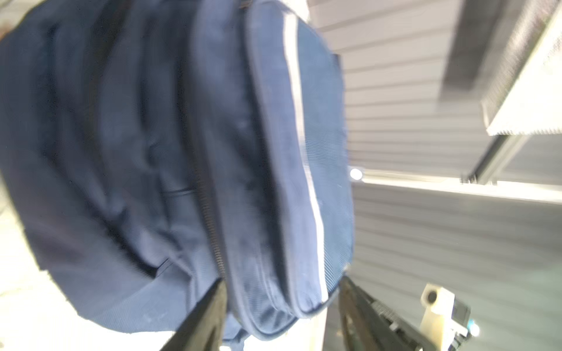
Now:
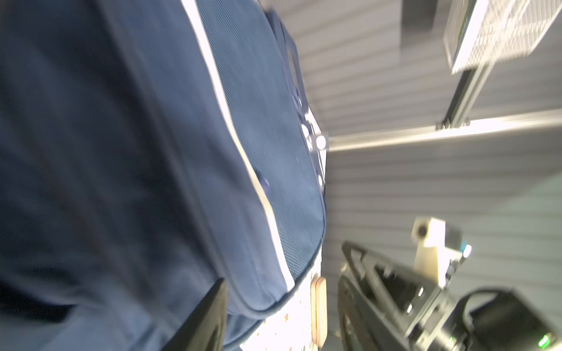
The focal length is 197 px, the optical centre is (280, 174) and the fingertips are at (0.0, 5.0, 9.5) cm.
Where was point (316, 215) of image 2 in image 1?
[347, 241]
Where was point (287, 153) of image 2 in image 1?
[334, 179]
